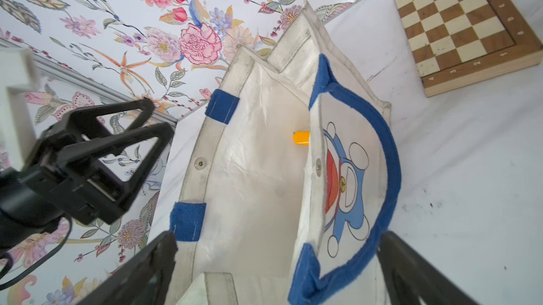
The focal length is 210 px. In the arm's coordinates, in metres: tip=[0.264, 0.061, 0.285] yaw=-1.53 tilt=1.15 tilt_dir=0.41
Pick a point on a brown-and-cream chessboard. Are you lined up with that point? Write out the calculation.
Brown-and-cream chessboard: pixel (462, 20)
Spot straight below the gripper: (407, 260)
Error right in the image: about 0.166 m
Error up in the image: about 0.285 m
Image right, in the arm's axes = (cos(yaw), sin(yaw)) = (cos(-1.53), sin(-1.53)) = (0.041, -0.999)
Image up, in the arm's axes = (-sin(yaw), cos(yaw)) = (0.999, 0.041)
Move = error right * image right + error up * image up = 0.166 * (0.041, -0.999) + 0.285 * (0.999, 0.041) = (0.292, -0.154) m
Goal = tip + move = (0.264, 0.061) + (0.292, -0.154) = (0.556, -0.093) m
Length of the move = sqrt(0.292^2 + (-0.154)^2) = 0.330 m
Lined up (within 0.02 m)? 0.330 >= 0.02, so no
